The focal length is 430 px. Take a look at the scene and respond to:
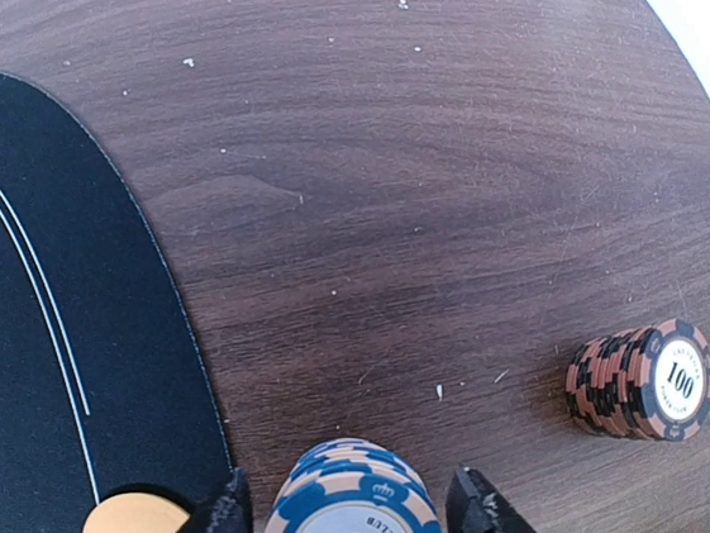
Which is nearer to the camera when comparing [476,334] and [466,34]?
[476,334]

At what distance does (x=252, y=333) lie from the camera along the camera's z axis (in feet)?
0.456

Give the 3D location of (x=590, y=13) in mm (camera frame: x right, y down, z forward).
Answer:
(155, -165, 218)

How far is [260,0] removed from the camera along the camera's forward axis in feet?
0.610

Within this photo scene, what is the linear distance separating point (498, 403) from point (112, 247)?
0.490 ft

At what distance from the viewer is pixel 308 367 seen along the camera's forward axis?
0.138 meters

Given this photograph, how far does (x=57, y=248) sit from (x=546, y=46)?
254 millimetres

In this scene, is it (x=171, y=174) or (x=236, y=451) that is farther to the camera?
(x=171, y=174)

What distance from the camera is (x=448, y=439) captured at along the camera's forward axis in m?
0.135

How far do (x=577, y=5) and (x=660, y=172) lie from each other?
127mm

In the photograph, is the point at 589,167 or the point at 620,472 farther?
the point at 589,167

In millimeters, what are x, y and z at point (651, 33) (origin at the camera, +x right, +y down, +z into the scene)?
(213, -165, 225)

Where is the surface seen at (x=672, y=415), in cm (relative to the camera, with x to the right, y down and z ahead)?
(10.0, 4.7, 10.4)

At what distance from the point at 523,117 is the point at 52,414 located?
0.229 m

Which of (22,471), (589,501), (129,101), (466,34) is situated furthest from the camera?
(466,34)

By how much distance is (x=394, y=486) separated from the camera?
0.082m

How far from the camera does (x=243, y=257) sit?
0.146 m

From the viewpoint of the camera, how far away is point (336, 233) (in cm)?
15.3

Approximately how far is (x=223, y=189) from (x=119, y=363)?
74mm

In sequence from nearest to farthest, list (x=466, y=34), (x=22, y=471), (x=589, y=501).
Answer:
(x=22, y=471), (x=589, y=501), (x=466, y=34)

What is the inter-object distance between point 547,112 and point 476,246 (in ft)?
0.279

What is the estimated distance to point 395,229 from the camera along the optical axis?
6.12 inches

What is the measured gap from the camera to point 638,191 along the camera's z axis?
0.177m
